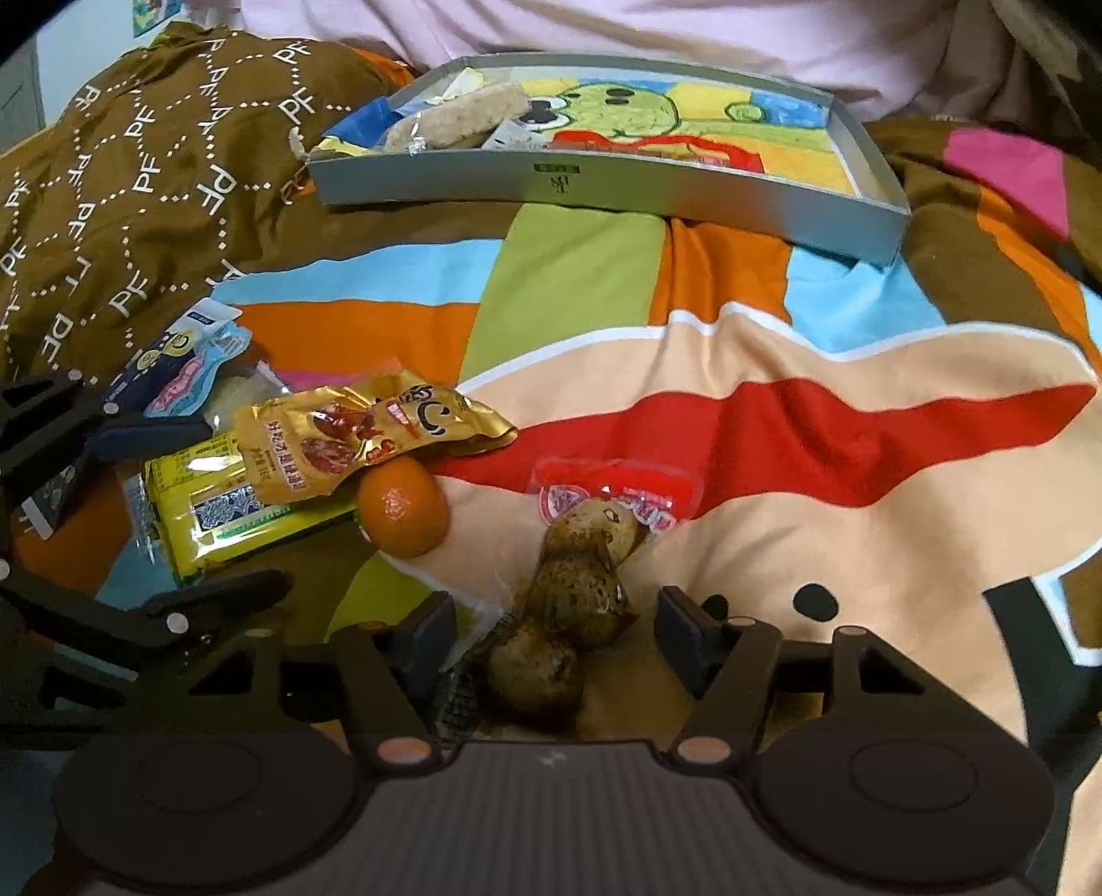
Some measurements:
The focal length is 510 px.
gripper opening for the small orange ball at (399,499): 3.1 centimetres.
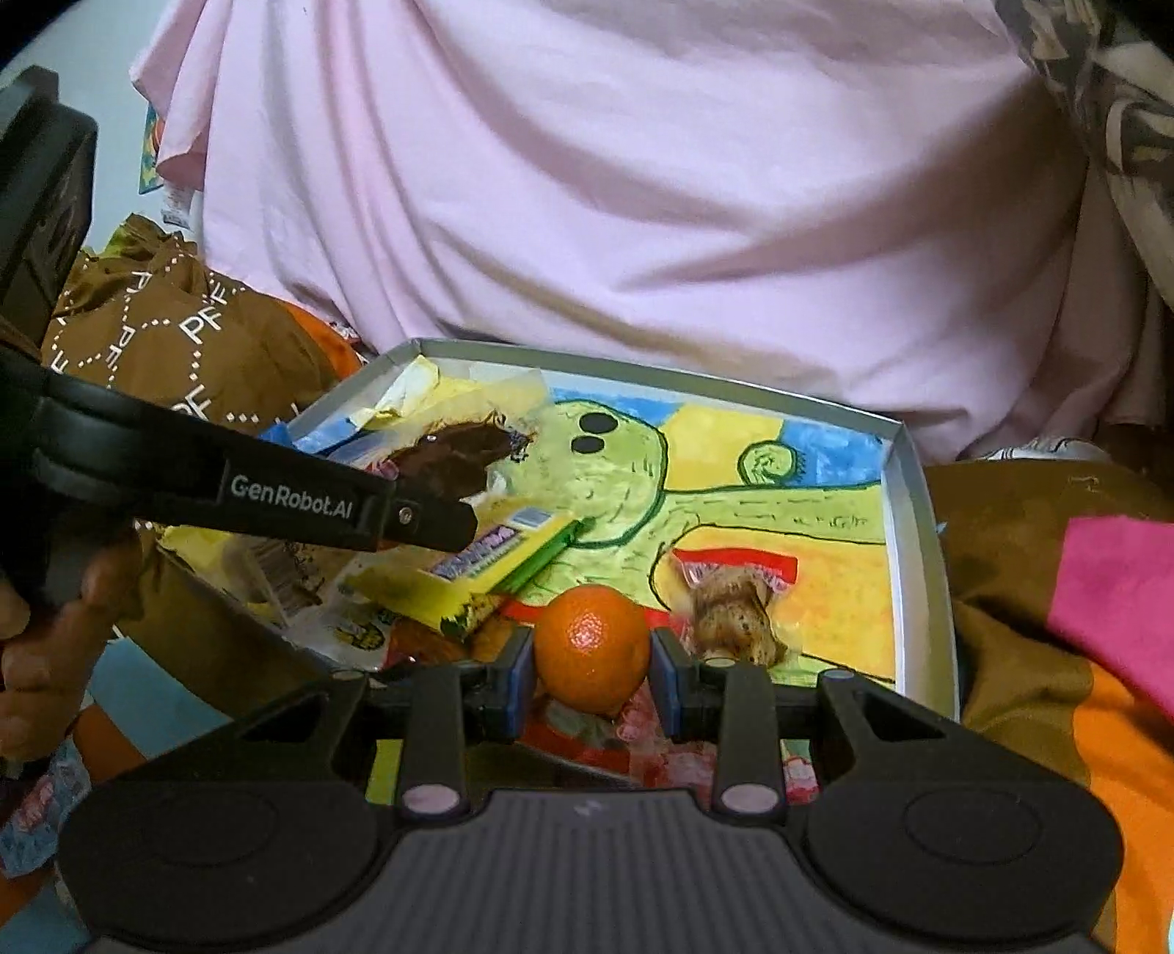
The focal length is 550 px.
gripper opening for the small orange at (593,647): 3.0 centimetres.
